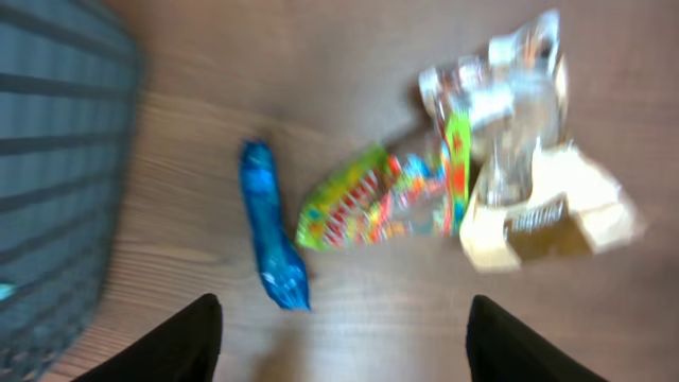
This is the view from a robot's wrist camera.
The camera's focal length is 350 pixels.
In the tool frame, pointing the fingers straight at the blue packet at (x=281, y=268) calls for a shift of 6.1 cm to the left and 15.1 cm down.
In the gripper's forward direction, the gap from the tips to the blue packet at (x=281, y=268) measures 20.7 cm.
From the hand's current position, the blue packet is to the left.
